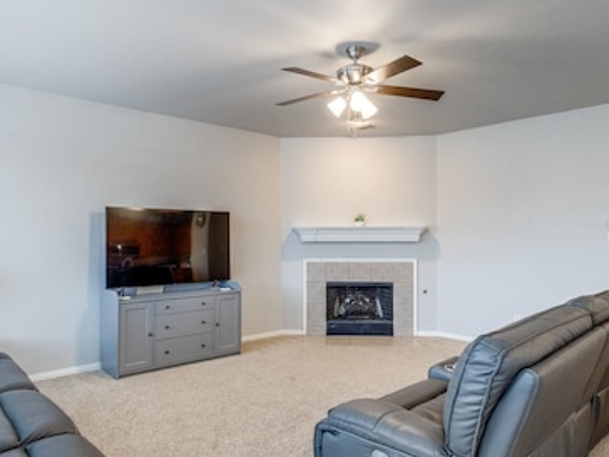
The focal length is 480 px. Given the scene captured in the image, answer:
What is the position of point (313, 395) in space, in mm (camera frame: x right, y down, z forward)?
(69, 1358, 3922)

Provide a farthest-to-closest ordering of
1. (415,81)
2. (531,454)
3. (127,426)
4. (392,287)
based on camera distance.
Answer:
(392,287), (415,81), (127,426), (531,454)

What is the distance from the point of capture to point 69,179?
4.48m

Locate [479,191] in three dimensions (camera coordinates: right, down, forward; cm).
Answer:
(209, -44, 583)

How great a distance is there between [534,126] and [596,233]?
4.30 ft

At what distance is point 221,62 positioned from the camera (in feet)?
11.8

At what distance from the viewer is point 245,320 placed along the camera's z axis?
5849 mm

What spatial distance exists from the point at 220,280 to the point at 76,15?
313 cm

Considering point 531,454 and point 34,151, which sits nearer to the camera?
point 531,454

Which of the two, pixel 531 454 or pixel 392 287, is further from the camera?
pixel 392 287

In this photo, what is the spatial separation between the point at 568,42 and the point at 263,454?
3307mm

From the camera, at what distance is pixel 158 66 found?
3665mm

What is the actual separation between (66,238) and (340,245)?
10.6 feet

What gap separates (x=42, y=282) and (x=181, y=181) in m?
1.72

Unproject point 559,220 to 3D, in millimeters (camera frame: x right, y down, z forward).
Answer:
(2689, -88, 5150)

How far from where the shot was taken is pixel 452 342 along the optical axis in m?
5.84

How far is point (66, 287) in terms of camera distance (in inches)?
176

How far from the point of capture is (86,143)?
4574 mm

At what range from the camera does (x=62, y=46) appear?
3.28 meters

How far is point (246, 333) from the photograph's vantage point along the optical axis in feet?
19.3

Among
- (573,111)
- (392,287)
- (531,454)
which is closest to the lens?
(531,454)

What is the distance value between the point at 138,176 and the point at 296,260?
7.51 feet

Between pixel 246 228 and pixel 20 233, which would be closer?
pixel 20 233
